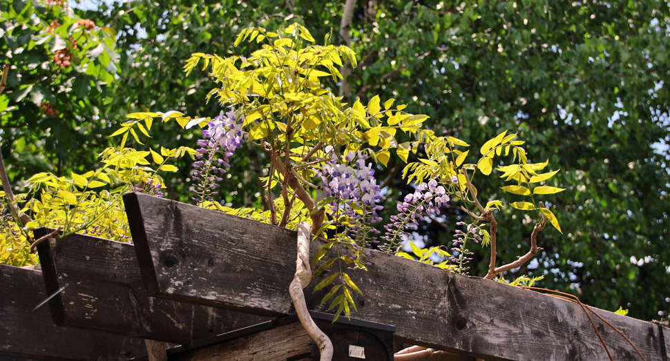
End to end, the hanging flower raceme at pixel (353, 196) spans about 19 centimeters.
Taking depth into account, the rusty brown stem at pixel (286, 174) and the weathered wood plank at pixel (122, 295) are 42 centimeters apart.
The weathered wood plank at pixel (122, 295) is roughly 17 centimeters across.
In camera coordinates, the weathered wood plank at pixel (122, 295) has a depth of 155 centimeters.
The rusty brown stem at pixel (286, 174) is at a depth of 160 centimeters.
